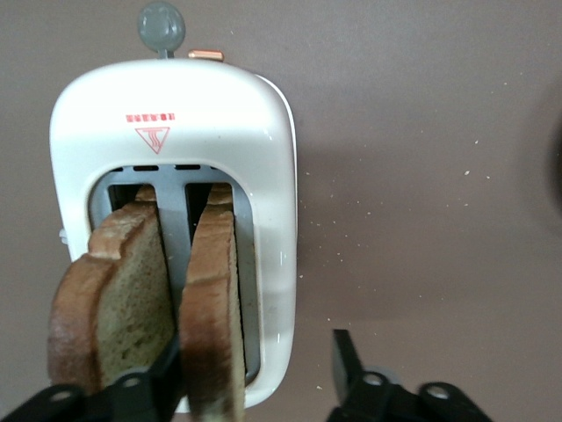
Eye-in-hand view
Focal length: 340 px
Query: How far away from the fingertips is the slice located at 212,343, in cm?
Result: Approx. 4.6 cm.
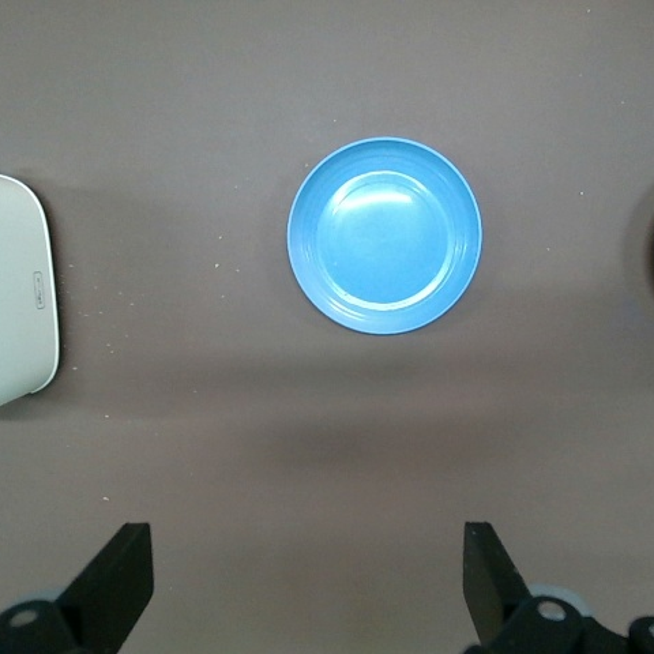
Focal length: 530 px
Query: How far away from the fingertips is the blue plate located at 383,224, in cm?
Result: Approx. 43.3 cm.
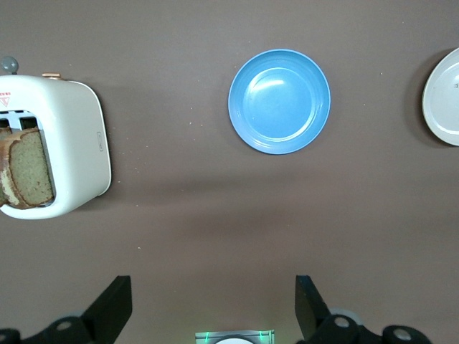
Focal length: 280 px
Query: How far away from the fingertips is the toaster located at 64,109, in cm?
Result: Approx. 40.4 cm.
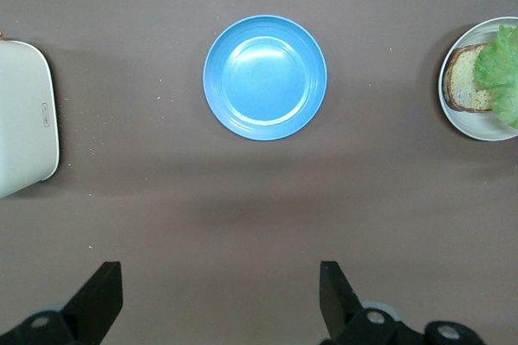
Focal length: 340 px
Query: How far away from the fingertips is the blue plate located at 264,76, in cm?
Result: Approx. 43.0 cm.
